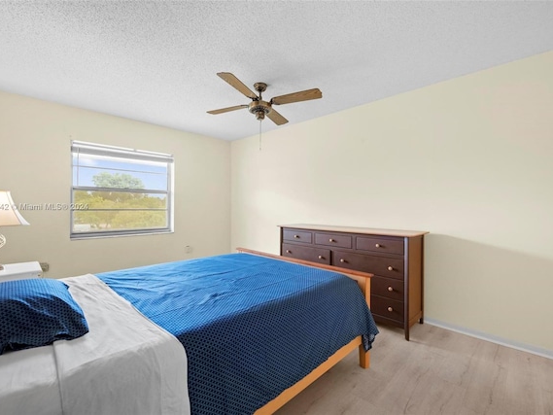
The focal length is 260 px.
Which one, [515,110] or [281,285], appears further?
[515,110]

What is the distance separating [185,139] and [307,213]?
7.73 feet

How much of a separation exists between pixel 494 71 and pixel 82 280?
12.4ft

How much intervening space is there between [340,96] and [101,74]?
242 cm

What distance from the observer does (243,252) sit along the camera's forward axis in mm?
2935

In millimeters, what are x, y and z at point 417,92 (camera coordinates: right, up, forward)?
(1501, 1221, 2792)

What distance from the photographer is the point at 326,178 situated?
11.9 ft

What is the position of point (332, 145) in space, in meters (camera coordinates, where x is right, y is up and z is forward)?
(0.76, 0.84, 3.53)

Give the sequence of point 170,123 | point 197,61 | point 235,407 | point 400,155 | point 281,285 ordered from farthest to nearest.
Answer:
1. point 170,123
2. point 400,155
3. point 197,61
4. point 281,285
5. point 235,407

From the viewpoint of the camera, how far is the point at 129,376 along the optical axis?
0.94 m

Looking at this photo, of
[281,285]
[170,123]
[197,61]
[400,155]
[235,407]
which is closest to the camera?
[235,407]

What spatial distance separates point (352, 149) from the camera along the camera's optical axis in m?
3.34

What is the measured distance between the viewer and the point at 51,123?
3100 millimetres

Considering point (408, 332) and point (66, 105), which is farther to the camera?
point (66, 105)

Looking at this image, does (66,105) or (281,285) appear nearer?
(281,285)

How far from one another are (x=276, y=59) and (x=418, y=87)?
5.24 ft

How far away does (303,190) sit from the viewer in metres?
3.89

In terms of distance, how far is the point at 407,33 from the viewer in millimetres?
1893

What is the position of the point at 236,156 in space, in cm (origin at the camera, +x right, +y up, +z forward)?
(-75, 95, 491)

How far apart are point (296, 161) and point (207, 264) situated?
7.31ft

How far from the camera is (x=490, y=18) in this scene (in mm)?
1752

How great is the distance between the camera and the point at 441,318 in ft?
8.66

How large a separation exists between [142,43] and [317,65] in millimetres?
1418
